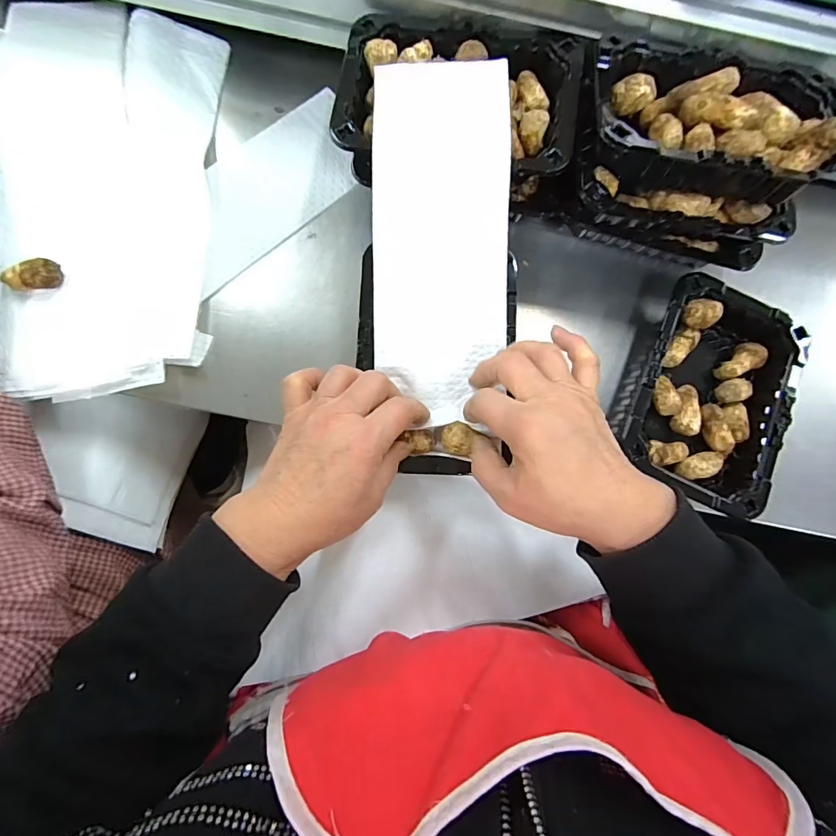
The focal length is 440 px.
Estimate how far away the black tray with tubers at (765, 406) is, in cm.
38.2
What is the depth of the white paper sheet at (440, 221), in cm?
33.6
